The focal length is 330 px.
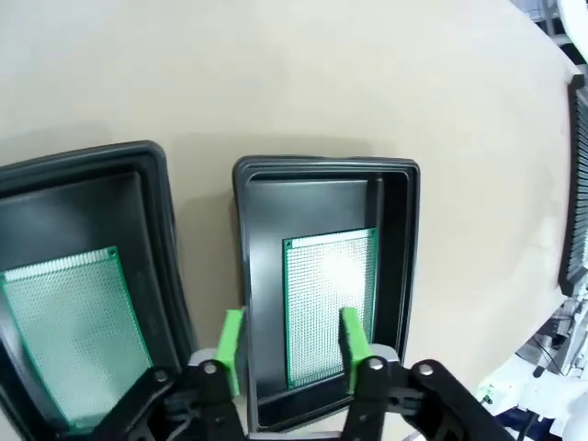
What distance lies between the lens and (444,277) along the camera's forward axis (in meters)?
0.314

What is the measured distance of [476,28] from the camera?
296mm

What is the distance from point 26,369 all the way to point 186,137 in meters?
0.180

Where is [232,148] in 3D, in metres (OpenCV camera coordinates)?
(-0.037, -0.046, 0.191)

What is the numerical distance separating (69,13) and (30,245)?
13.2cm

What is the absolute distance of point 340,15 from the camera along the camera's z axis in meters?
0.210

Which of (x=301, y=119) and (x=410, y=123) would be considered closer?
(x=301, y=119)

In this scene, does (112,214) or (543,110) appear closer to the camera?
(112,214)

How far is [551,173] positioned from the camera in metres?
0.450

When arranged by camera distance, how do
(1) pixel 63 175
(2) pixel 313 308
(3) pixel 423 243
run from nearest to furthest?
(1) pixel 63 175
(2) pixel 313 308
(3) pixel 423 243

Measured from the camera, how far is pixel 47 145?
0.455 ft

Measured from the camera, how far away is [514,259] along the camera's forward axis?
15.86 inches

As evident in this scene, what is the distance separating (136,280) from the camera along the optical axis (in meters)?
0.172

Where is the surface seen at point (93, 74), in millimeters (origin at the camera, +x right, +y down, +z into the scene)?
(-110, -82, 144)

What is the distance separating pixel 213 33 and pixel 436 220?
0.246 m

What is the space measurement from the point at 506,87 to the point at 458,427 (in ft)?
1.379

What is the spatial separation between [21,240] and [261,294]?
152 millimetres

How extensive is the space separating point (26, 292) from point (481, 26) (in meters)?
0.496

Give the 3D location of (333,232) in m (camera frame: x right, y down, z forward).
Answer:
(0.027, 0.006, 0.231)

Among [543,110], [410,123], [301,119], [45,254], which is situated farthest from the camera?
[543,110]

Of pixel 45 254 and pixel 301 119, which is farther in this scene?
pixel 301 119

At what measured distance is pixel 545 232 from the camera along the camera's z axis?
1.518 ft

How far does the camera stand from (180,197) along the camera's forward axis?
18.1 centimetres
